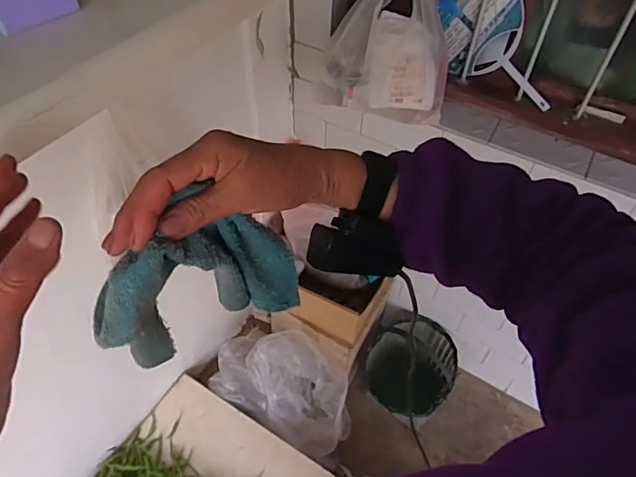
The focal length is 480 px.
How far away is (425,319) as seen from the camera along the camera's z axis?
1569 millimetres

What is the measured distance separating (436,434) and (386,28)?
3.966 feet

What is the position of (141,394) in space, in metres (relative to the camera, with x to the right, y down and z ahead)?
(-0.466, 0.404, 1.316)

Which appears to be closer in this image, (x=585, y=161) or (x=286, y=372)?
(x=585, y=161)

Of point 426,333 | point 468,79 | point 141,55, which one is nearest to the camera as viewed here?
point 141,55

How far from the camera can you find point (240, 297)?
367 millimetres

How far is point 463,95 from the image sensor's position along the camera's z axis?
3.572ft

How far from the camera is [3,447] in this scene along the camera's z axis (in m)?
1.092

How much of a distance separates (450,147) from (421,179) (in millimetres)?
50

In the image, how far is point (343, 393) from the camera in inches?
54.80

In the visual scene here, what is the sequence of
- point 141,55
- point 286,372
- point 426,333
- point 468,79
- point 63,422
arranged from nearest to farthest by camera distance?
point 141,55 → point 468,79 → point 63,422 → point 286,372 → point 426,333

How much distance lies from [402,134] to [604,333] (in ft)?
2.825

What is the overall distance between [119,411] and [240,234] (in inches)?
44.10

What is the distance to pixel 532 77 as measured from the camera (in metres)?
1.052

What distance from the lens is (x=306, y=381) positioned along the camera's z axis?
56.32 inches

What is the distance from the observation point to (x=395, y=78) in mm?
934

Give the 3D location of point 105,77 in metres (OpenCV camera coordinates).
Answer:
(-0.173, -0.132, 0.378)

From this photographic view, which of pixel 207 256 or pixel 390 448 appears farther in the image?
pixel 390 448

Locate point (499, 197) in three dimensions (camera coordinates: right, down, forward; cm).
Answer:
(13.4, -3.1, 35.3)

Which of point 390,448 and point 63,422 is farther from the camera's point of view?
point 390,448

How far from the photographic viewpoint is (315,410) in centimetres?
146.9

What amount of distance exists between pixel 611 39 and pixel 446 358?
0.979 meters

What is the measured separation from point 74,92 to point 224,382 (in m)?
1.134
